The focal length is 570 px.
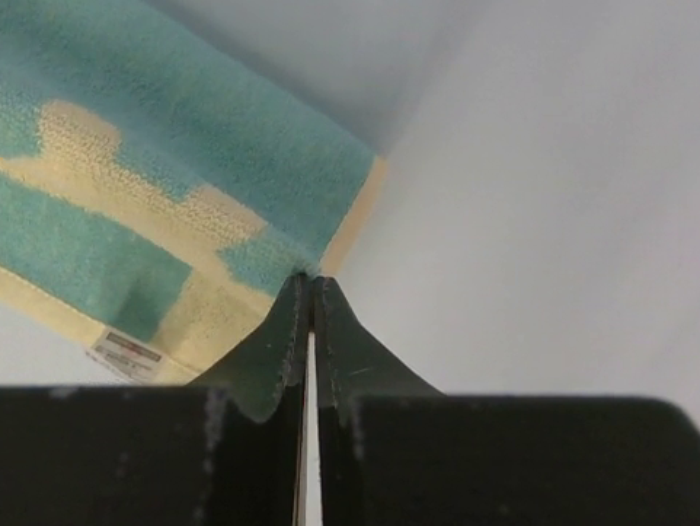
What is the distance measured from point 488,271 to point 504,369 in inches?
1.93

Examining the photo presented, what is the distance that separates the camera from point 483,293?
26.0 cm

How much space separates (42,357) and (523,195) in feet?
0.737

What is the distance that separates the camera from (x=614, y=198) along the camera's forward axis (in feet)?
0.808

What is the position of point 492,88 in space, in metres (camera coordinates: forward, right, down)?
(0.230, 0.058, -0.071)

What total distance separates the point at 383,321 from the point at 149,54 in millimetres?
148

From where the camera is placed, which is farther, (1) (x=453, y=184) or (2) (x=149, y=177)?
(1) (x=453, y=184)

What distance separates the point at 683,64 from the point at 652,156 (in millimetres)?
37

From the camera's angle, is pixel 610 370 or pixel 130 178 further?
pixel 610 370

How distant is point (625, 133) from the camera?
0.237 meters

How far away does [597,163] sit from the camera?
0.793 ft

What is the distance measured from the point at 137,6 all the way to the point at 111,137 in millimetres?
59

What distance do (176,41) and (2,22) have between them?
6.5 centimetres

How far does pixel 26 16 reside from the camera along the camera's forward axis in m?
0.200

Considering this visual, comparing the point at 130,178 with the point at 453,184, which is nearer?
the point at 130,178

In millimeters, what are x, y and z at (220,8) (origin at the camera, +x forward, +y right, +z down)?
(215, -50, -100)

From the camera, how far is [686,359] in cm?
26.8

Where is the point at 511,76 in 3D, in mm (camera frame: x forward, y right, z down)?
(229, 65, -75)

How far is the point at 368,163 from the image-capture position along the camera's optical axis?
220 millimetres

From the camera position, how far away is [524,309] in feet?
0.862

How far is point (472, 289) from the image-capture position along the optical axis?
26.0 centimetres
